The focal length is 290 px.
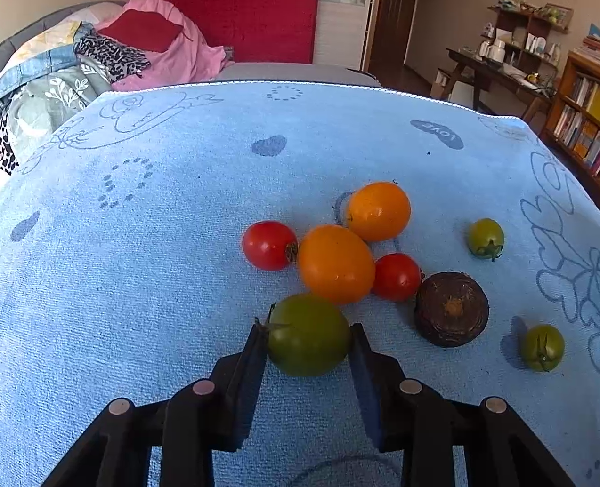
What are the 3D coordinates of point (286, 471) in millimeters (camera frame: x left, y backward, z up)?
(6, -92, -93)

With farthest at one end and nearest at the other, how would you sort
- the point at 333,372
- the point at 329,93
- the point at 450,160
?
the point at 329,93, the point at 450,160, the point at 333,372

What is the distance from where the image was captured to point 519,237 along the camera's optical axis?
197 mm

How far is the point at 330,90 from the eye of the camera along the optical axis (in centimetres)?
39.0

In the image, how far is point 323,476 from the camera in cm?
9.1

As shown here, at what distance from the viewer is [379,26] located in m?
3.85

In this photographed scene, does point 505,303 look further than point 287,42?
No

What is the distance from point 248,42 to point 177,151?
282.3 centimetres

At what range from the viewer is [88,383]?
0.10 m

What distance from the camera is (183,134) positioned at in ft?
0.84

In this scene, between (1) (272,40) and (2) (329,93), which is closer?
(2) (329,93)

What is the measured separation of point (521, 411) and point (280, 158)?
0.825ft

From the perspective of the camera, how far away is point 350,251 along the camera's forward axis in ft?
0.45

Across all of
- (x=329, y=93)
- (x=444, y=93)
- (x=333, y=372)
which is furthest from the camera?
(x=444, y=93)

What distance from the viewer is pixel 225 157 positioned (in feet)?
0.76

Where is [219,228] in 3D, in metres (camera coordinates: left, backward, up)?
(0.051, -0.178, 0.009)

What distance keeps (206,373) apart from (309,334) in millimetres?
56

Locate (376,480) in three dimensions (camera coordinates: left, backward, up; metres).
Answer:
(-0.032, -0.089, -0.100)

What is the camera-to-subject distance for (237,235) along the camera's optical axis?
17.5 centimetres

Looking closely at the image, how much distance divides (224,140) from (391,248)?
0.582 feet

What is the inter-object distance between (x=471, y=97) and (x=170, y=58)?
8.300 ft

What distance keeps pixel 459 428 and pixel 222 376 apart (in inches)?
2.89

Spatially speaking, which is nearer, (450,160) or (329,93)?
(450,160)
